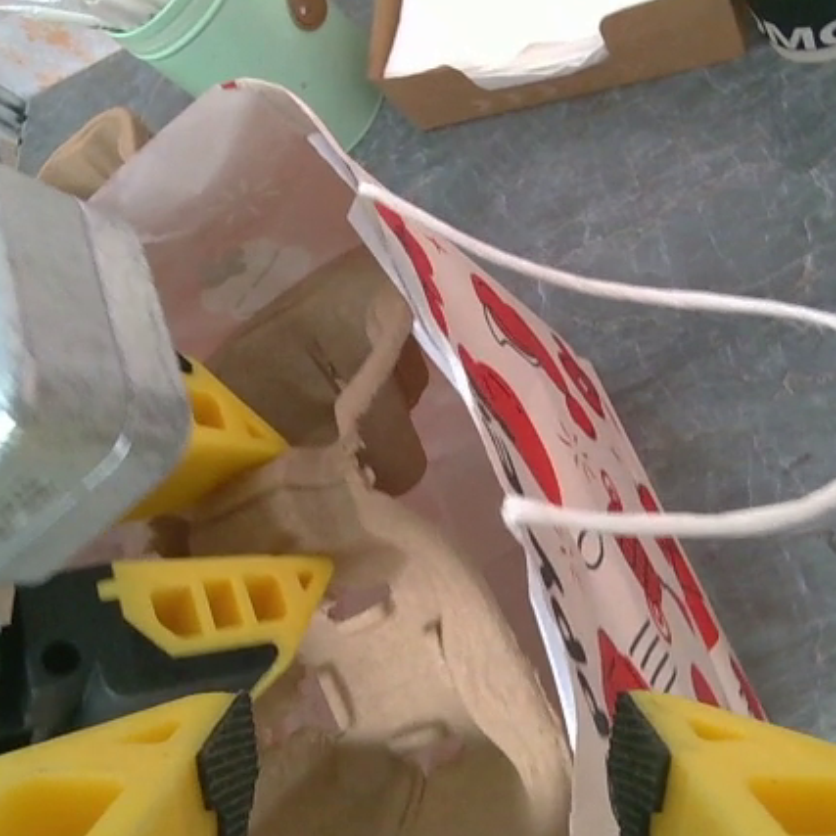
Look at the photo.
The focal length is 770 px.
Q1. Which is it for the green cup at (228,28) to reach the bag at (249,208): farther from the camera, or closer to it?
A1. closer

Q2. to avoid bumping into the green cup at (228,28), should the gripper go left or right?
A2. right

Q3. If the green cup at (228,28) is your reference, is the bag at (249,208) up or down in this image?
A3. down

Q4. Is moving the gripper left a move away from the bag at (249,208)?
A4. no

